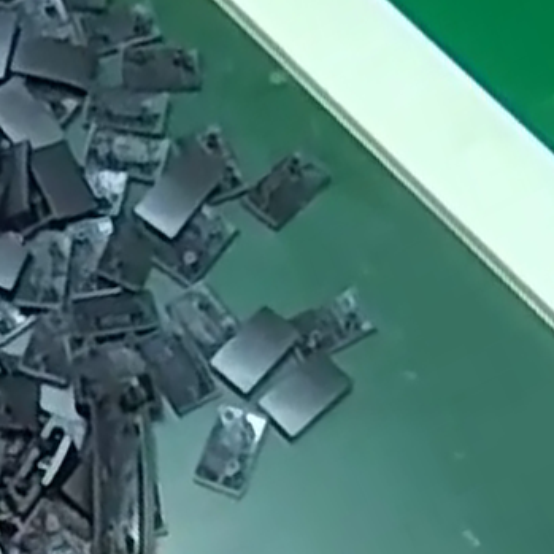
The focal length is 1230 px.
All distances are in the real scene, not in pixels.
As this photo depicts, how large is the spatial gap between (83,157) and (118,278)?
1.74 inches

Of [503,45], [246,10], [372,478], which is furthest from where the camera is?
[503,45]

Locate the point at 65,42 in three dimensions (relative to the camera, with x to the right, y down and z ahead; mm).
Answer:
(-69, -76, 401)

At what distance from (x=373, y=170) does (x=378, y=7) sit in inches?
2.40

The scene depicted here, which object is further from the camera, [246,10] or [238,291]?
[246,10]

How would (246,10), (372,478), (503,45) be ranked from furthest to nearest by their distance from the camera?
(503,45), (246,10), (372,478)

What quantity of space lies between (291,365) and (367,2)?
13.3cm

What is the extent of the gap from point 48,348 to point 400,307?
0.353 ft

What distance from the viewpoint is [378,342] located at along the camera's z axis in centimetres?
37.6

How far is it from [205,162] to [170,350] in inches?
2.50

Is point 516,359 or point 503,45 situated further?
point 503,45

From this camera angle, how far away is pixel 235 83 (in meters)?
0.407

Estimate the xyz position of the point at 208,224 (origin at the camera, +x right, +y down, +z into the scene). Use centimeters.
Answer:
(-2.1, -1.6, 38.4)

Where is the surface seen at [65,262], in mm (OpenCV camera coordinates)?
(-64, -4, 371)

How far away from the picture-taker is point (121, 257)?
37.3 cm

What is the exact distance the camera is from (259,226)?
1.273ft

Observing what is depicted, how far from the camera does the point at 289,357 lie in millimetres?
367

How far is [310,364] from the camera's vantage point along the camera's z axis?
1.206 ft

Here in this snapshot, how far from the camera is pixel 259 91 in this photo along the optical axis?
407 millimetres

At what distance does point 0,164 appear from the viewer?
1.231 ft

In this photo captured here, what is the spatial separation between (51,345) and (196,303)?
4.5 centimetres

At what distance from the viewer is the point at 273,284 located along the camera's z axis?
378 mm

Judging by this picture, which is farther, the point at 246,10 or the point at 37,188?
the point at 246,10
